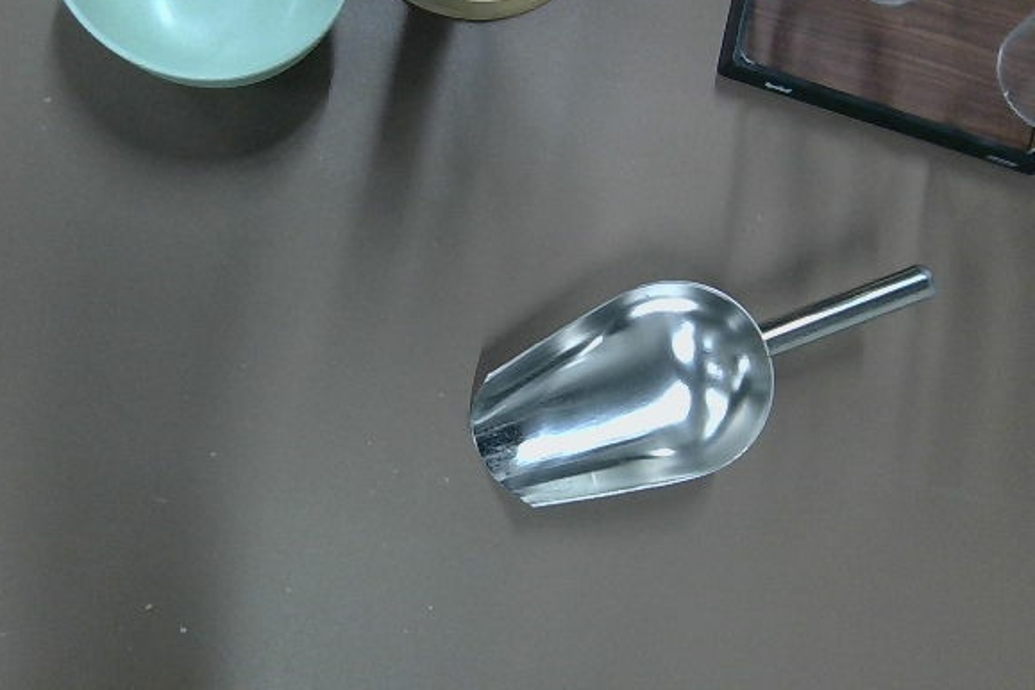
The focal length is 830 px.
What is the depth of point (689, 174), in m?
0.46
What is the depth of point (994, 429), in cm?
47.5
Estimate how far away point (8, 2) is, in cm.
39.9
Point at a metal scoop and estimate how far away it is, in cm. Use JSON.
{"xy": [624, 399], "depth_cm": 41.3}
